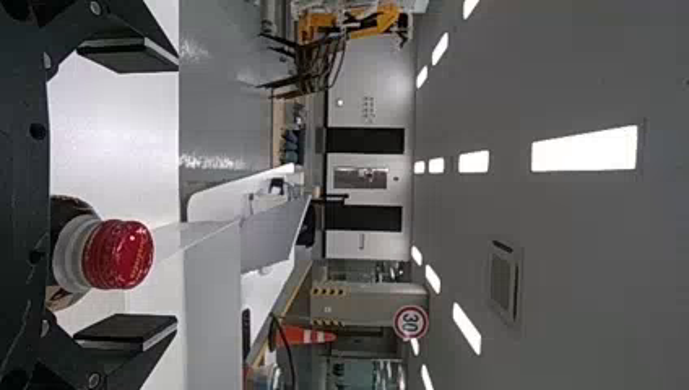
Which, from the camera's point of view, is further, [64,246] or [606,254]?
[606,254]

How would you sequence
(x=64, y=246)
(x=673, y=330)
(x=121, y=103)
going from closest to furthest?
(x=64, y=246) → (x=121, y=103) → (x=673, y=330)

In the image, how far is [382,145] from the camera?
312.92 inches

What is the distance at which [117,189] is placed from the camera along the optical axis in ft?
1.32

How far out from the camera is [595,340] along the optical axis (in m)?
2.20

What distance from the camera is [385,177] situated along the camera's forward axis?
8031 millimetres

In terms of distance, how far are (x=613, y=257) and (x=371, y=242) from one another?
20.225 feet

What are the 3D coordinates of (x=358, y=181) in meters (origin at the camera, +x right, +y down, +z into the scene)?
(0.291, -0.267, 7.851)

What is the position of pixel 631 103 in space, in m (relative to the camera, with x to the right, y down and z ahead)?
(1.609, -0.507, 1.960)

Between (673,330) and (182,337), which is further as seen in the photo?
(673,330)

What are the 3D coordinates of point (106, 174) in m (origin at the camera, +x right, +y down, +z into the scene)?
(-0.264, -0.020, 0.386)

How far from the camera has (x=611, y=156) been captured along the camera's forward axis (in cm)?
203.1

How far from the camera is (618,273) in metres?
2.02

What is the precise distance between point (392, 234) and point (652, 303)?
21.222 ft

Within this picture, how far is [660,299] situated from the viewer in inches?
68.47

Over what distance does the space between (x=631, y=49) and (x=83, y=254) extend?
2657mm

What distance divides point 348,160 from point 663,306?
6.35 m

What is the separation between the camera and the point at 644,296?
1.83 m

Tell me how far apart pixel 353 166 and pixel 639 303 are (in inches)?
244.67

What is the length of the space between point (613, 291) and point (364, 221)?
19.982ft

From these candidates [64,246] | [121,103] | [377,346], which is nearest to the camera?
[64,246]

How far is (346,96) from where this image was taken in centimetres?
772.1

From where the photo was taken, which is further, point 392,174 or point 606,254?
point 392,174
